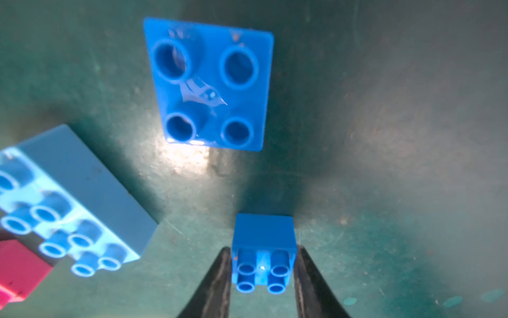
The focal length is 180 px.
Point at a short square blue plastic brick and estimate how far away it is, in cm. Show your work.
Location: (210, 63)
Endpoints: (153, 79), (268, 91)
Size in the image = √((268 − 153)² + (91 − 79)²) = 116 px
Real size ≈ 3.5 cm
Depth = focal length × real size / size in the image = 180 × 3.5 / 116 = 5.4 cm
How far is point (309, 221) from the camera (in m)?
0.106
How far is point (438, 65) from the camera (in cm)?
6.6
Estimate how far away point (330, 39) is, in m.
0.062
